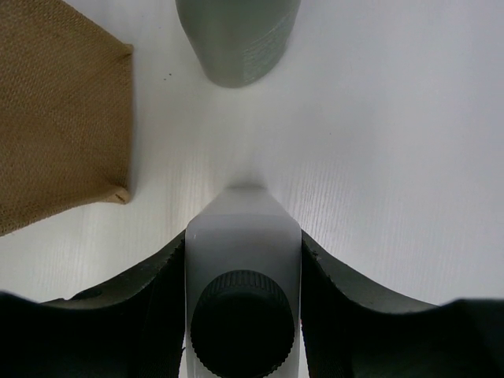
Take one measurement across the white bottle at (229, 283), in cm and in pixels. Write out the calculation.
Actual size ≈ 4.3 cm
Edge pixels: (186, 283), (299, 283)
Size in the image = 299 - 186 = 113 px
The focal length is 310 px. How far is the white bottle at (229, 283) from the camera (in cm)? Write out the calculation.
Depth = focal length * actual size / size in the image = 310 * 4.3 / 113 = 11.8 cm
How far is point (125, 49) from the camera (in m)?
0.255
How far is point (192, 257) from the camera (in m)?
0.114
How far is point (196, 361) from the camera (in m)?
0.108
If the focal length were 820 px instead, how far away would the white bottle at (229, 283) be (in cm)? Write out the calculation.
Depth = focal length * actual size / size in the image = 820 * 4.3 / 113 = 31.2 cm
